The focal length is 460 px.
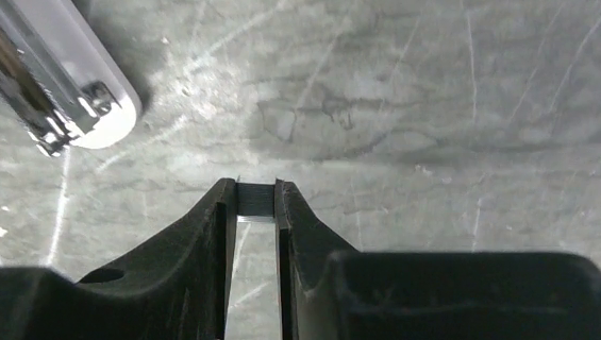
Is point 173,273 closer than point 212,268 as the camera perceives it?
Yes

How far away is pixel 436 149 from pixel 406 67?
3.2cm

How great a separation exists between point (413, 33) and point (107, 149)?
117 millimetres

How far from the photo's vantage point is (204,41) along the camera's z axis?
0.147 metres

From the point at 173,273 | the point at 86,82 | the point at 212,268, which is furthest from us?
the point at 86,82

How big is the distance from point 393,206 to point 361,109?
0.135ft

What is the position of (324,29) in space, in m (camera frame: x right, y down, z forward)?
(0.008, -0.044, 0.142)

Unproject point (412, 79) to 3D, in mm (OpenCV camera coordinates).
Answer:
(36, -29, 148)

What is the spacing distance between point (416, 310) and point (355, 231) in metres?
0.150

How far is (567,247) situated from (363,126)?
0.297 feet

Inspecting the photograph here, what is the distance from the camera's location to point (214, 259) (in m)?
0.101

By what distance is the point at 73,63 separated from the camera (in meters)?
0.138

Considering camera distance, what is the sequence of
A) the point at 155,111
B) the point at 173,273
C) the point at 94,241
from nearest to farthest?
1. the point at 173,273
2. the point at 155,111
3. the point at 94,241

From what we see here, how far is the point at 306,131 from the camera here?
0.528 feet

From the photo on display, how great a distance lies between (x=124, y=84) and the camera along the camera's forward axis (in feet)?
0.492

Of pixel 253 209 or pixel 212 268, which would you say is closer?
pixel 212 268

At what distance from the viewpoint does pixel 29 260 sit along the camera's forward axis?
0.206m

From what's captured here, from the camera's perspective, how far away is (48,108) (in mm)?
131

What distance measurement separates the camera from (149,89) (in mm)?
157

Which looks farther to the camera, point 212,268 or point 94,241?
point 94,241

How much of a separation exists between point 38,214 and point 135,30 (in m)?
0.097

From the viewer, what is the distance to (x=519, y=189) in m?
0.166

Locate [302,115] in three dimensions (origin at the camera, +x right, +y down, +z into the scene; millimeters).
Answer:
(1, -19, 158)
